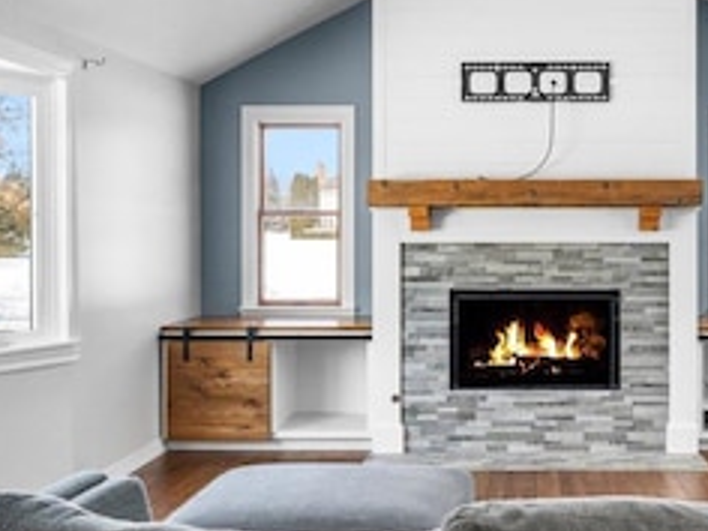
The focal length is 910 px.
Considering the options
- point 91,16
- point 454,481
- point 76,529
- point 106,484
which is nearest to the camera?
point 76,529

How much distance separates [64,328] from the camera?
15.2 feet

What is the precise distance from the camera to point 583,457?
4996mm

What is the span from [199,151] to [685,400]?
3404mm

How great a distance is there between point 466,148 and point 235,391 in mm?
1908

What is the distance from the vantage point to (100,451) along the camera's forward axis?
4938mm

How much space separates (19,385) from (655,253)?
321cm

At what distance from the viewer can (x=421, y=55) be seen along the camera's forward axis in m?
5.11

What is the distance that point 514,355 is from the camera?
5182 millimetres

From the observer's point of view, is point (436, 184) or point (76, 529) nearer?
point (76, 529)

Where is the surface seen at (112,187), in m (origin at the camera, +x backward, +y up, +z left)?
(-5.01, 0.42, 1.19)

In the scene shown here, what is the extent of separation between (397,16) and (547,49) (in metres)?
0.87

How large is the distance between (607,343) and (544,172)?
41.0 inches

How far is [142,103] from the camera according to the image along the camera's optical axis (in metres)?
5.31

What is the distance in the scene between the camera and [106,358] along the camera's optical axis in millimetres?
4971

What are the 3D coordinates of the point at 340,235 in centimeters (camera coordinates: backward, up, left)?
(-597, 20, 5)

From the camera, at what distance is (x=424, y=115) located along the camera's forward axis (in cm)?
512

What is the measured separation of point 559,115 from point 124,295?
2.53 metres

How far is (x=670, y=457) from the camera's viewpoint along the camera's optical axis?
4.86 meters

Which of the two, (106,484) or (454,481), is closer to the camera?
(106,484)

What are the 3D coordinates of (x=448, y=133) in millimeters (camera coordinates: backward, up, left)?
(-5094, 750, -552)

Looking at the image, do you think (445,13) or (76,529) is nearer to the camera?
(76,529)

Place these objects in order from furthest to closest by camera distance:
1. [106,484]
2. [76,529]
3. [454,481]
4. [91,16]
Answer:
[91,16]
[454,481]
[106,484]
[76,529]
